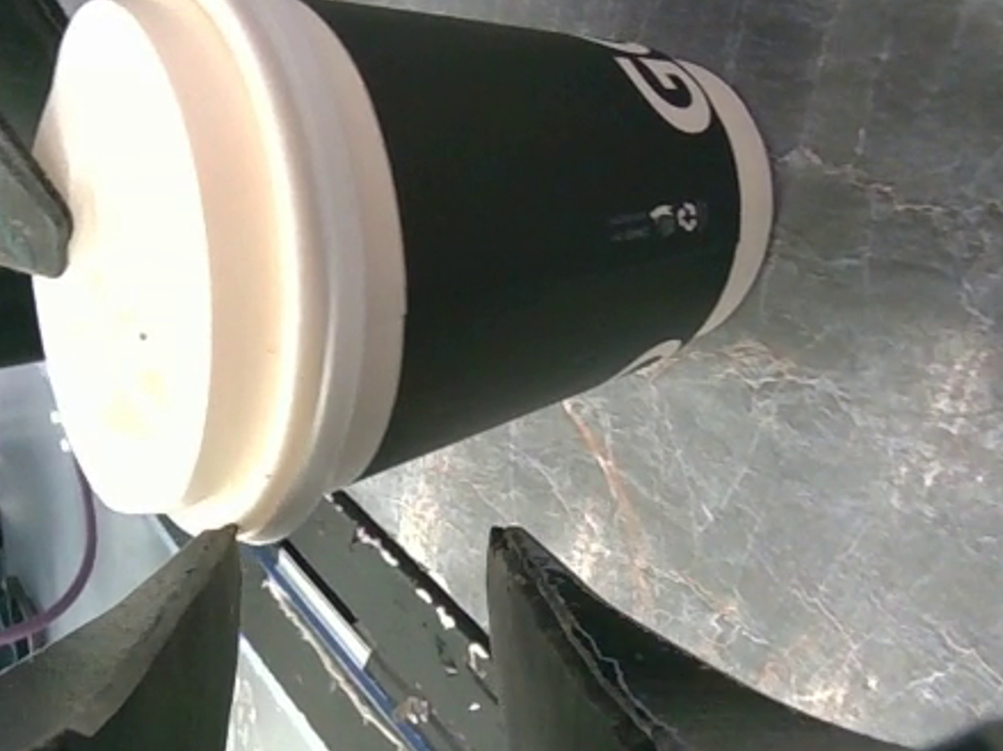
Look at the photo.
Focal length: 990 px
breadth of the cup	7.5 cm
the smooth white plastic lid at [225, 295] observed depth	12.0 cm
the cup observed depth	13.4 cm
real distance the cup at [428, 213] to the smooth white plastic lid at [225, 295]	3.2 cm
the cup length estimate	11.3 cm
